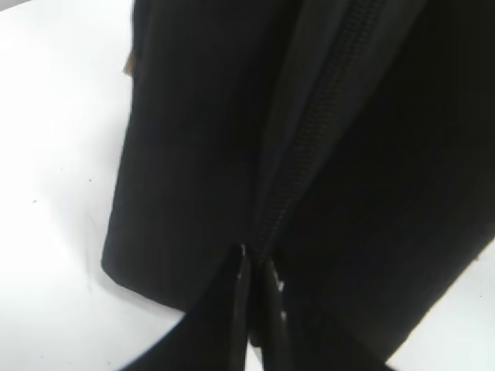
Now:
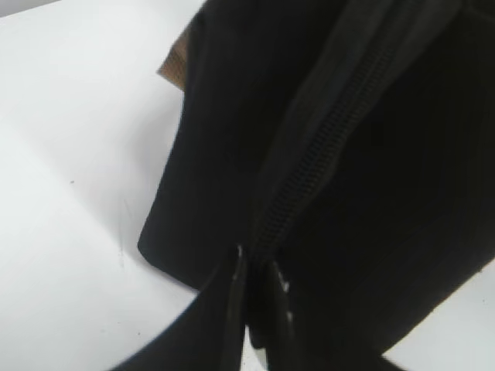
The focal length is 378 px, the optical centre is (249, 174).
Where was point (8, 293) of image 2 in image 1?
out of view
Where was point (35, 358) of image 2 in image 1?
out of view
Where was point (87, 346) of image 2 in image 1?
out of view
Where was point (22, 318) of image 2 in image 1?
out of view
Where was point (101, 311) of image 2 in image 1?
[65, 345]
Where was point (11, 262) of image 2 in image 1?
out of view
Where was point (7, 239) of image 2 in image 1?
out of view
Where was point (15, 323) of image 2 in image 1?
out of view
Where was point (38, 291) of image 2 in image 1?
out of view
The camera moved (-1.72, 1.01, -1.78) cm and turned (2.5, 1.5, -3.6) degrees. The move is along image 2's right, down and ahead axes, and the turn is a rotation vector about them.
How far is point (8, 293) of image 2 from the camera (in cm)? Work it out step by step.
Same point in image 1: out of view, so can't triangulate
Depth ~ 15.7 cm
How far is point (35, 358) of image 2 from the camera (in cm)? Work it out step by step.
Same point in image 1: out of view, so can't triangulate
Depth ~ 14.8 cm
